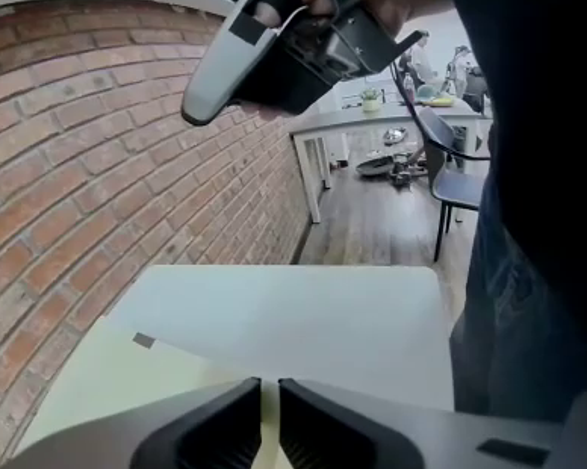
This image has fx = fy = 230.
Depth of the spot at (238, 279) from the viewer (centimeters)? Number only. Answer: 39.0
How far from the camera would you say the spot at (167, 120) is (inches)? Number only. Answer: 23.5
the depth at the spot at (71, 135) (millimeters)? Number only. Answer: 340
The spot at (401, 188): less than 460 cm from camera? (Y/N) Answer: Y
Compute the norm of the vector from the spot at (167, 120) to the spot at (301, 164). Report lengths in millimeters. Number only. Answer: 1190
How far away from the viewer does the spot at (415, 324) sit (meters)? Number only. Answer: 0.253
